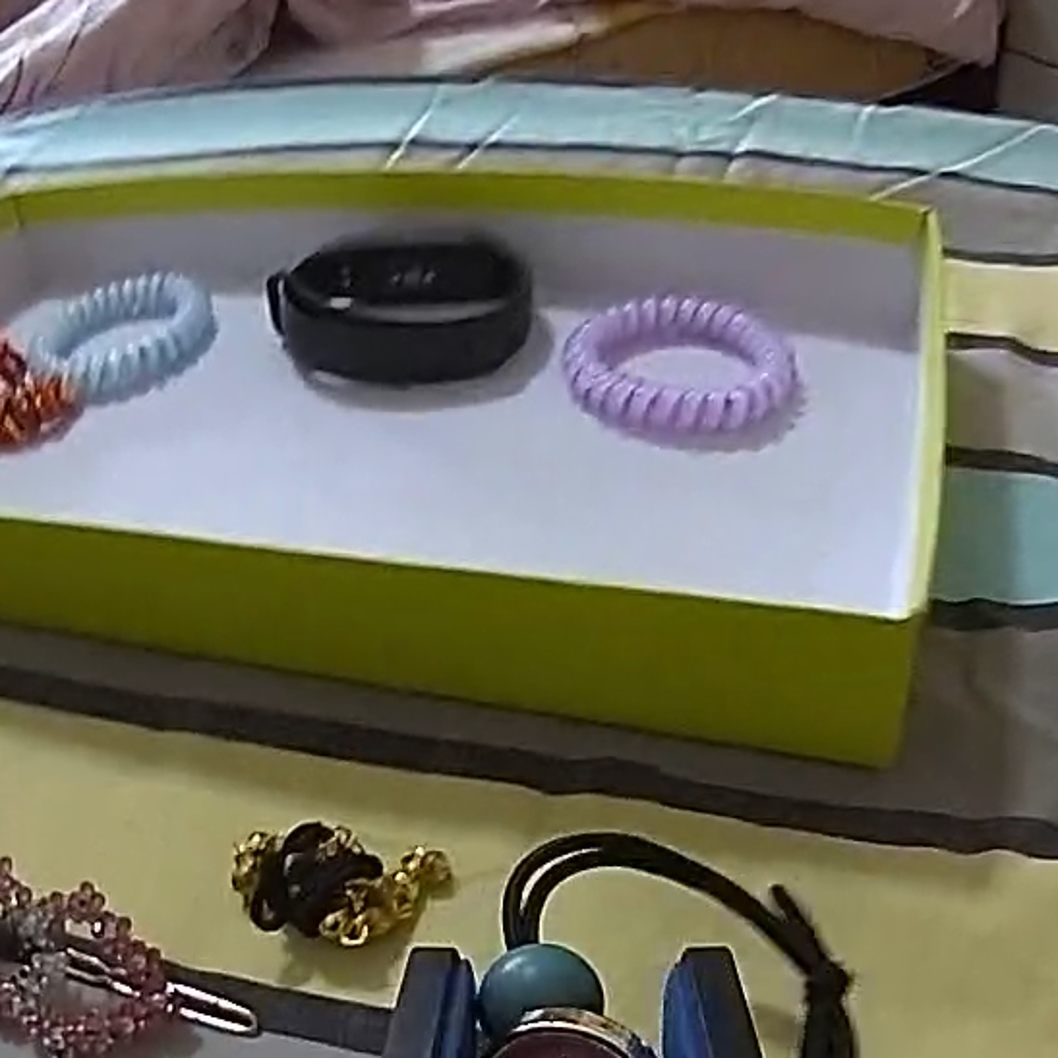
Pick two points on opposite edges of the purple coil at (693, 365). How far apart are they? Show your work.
True size ≈ 5.4 cm
Edge pixels: (563, 365), (797, 365)
Size in pixels = 797 − 563 = 234 px
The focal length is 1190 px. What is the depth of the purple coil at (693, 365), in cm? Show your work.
Distance from the camera = focal length × true size ÷ size in pixels = 1190 × 5.4 ÷ 234 = 27.5 cm
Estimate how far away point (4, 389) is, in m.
0.283
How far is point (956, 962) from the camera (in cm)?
16.9
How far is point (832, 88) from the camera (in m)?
1.088
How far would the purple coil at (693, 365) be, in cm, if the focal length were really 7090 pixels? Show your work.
Distance from the camera = focal length × true size ÷ size in pixels = 7090 × 5.4 ÷ 234 = 163.6 cm
